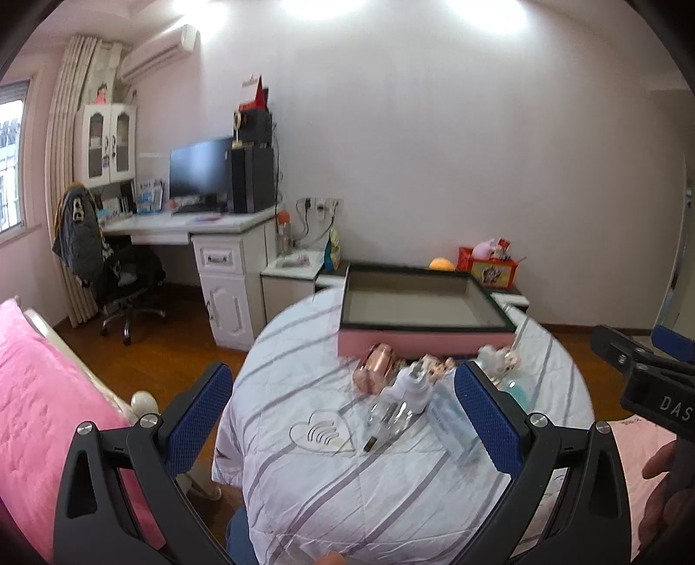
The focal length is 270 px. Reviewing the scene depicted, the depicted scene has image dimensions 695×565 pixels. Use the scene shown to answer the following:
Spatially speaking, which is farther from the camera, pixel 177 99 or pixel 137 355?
pixel 177 99

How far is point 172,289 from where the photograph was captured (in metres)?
1.998

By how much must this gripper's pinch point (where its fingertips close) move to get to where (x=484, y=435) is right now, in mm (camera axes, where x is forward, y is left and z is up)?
(-55, -52, -19)

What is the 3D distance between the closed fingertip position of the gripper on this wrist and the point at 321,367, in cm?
24.0

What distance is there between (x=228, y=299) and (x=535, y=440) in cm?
140.0

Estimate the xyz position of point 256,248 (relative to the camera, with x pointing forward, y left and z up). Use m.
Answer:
(1.310, 0.433, 0.190)

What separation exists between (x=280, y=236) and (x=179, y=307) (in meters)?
1.045

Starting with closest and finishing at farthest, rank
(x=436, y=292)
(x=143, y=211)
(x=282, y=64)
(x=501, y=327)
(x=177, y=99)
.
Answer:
(x=501, y=327) < (x=436, y=292) < (x=282, y=64) < (x=177, y=99) < (x=143, y=211)

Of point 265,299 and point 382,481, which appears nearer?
point 382,481

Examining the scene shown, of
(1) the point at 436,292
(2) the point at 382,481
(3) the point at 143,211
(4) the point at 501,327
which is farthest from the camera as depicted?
(3) the point at 143,211

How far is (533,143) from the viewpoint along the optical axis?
1.160 meters

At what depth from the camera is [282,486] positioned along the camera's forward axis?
0.660 feet

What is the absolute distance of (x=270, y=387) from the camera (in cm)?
31.4

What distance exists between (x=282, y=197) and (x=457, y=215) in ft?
3.519

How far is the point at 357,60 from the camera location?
3.814 ft

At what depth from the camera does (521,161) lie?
4.024 ft

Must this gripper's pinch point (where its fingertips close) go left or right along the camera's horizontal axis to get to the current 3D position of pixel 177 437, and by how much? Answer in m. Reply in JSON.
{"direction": "left", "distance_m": 0.050}

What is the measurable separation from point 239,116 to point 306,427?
4.692ft

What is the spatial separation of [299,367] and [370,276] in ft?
0.937

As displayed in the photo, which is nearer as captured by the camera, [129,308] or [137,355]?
[137,355]

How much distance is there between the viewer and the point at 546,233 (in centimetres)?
135.9

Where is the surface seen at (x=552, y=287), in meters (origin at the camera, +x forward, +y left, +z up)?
(1.483, -1.524, -0.010)

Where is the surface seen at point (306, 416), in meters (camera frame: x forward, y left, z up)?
(0.277, 0.039, -0.148)

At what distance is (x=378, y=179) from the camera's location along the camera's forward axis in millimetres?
1452

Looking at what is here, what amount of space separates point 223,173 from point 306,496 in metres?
1.645

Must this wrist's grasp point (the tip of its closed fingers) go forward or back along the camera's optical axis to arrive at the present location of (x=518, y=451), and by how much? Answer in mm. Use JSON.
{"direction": "back", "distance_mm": 76}

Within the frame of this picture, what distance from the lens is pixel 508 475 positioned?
0.605 feet
